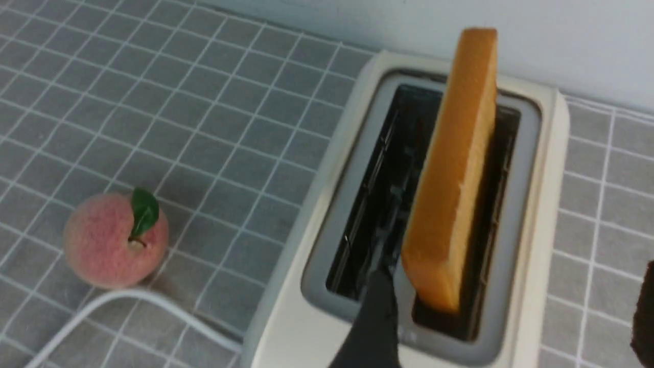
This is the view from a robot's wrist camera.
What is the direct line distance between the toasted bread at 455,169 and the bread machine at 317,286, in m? 0.088 m
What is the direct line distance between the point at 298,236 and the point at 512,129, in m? 0.136 m
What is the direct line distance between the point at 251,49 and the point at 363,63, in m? 0.137 m
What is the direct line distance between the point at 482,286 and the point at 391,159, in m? 0.091 m
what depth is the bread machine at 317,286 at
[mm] 226 mm
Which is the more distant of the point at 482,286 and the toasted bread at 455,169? The point at 482,286
